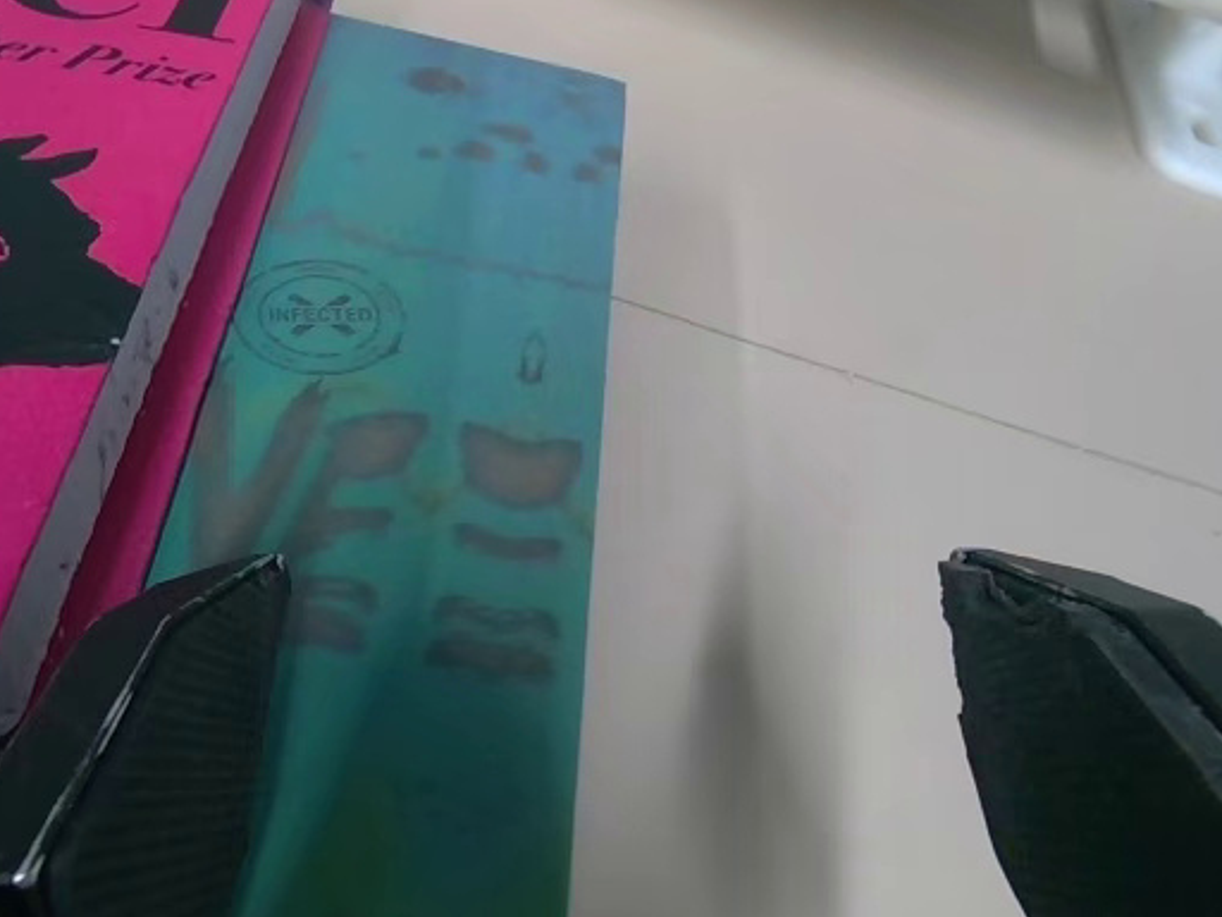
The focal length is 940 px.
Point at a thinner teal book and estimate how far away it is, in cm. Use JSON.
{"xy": [416, 629], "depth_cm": 11.4}
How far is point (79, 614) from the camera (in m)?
0.093
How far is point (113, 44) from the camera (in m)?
0.126
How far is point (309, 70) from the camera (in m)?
0.179
